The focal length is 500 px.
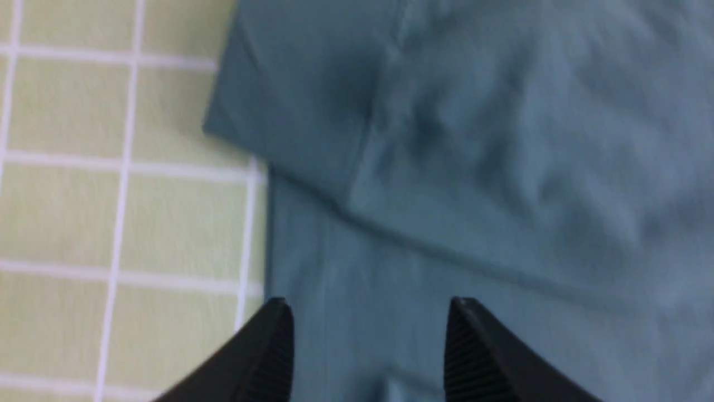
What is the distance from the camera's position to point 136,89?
0.654 ft

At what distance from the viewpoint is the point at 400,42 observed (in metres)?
0.20

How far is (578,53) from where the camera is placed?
0.653 feet

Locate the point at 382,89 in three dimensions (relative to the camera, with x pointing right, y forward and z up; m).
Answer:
(0.009, 0.196, 0.046)

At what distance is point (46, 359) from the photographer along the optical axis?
18.7 centimetres

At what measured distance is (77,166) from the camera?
196 mm

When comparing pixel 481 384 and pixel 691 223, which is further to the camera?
pixel 691 223

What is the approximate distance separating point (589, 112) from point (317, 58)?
0.354ft

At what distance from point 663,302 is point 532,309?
48mm

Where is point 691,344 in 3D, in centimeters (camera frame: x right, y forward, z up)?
(12.2, 18.5, -5.0)

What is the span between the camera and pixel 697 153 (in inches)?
7.39

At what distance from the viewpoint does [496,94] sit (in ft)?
0.64

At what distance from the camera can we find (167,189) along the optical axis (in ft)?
0.64

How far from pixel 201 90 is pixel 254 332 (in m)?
0.13

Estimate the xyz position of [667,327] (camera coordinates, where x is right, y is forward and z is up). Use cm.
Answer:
(11.4, 18.7, -4.4)

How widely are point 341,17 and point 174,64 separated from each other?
2.70 inches

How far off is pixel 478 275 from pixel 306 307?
0.217 ft

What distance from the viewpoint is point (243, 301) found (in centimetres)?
19.0

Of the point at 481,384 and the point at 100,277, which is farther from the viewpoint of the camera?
the point at 100,277
